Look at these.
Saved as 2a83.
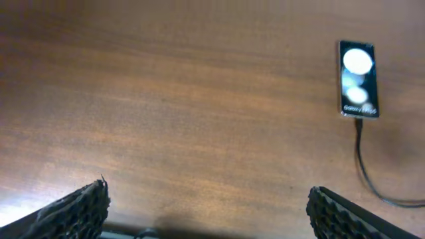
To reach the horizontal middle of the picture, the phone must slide left.
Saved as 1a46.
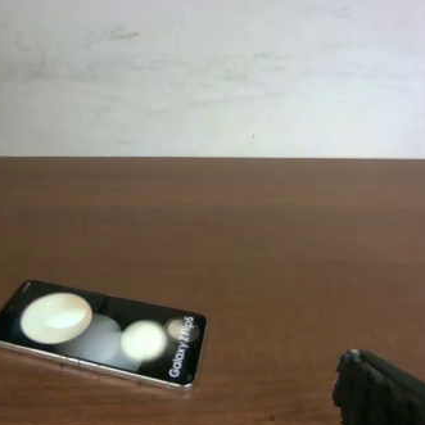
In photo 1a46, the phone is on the left.
